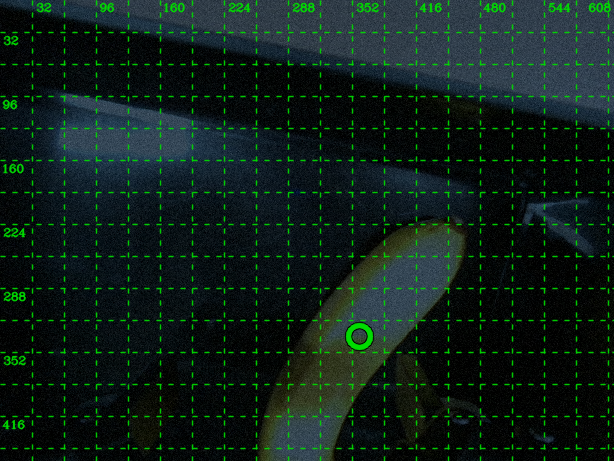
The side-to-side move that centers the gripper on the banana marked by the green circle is 32 millimetres right.
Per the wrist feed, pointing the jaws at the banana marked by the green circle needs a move up.
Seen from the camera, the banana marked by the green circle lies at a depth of 164 millimetres.
